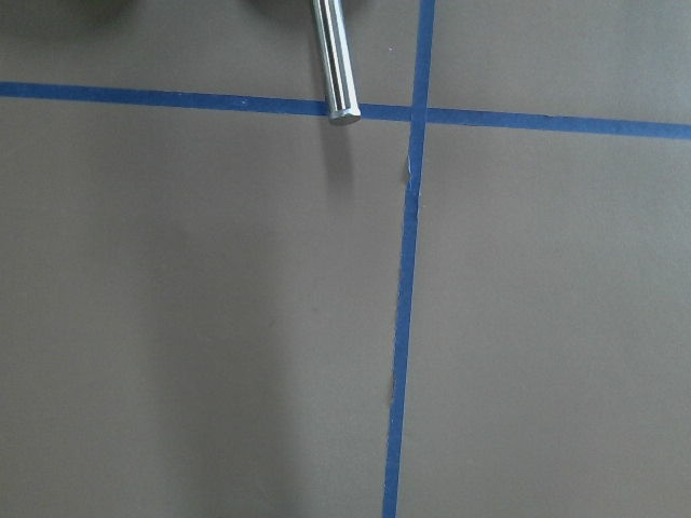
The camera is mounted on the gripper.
estimated 3D distance, the surface at (56, 256) to the surface at (114, 365) (cm)	8.6
camera-to-surface at (114, 365) distance (cm)	35.2
the surface at (204, 373) depth from viewpoint (cm)	35.3
distance from camera to the surface at (56, 256) (cm)	34.5
the surface at (405, 103) camera distance (cm)	33.8
